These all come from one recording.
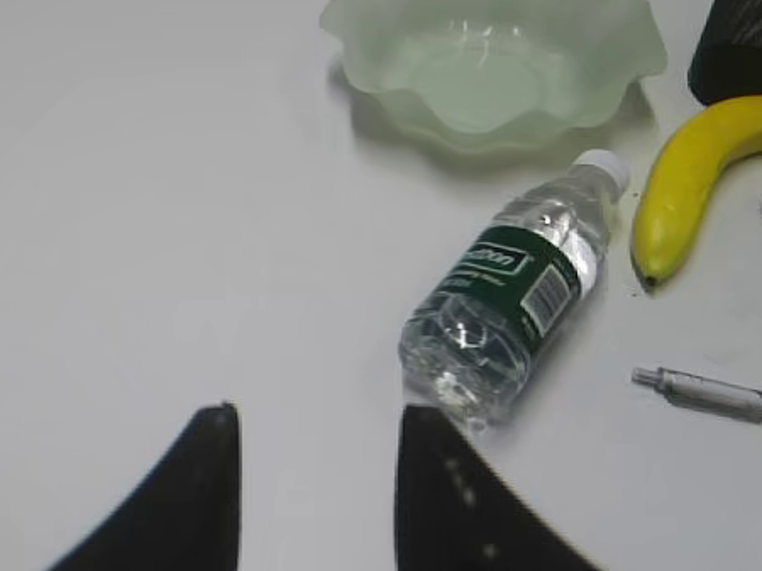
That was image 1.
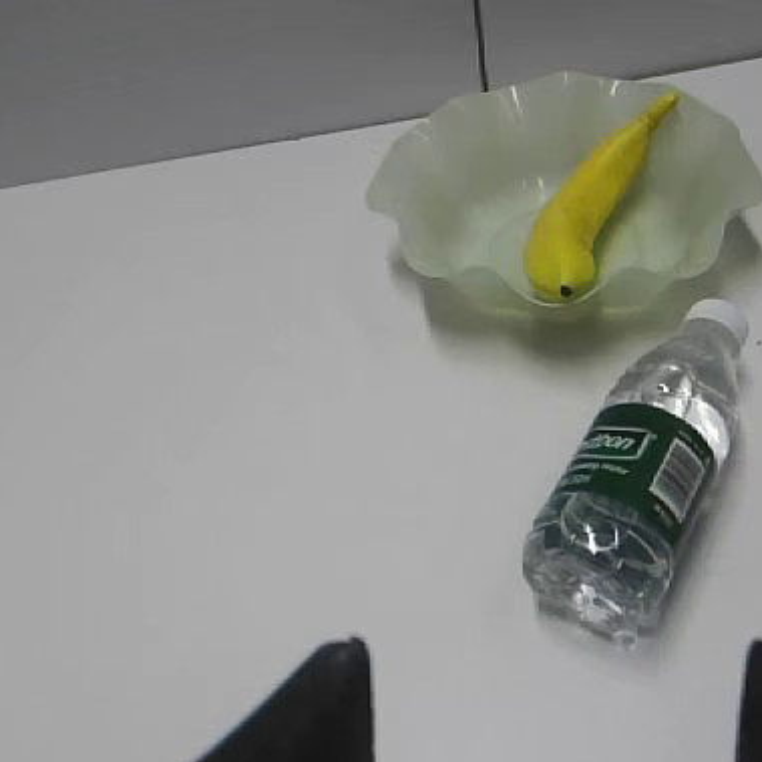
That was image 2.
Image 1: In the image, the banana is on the right.
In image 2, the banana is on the right.
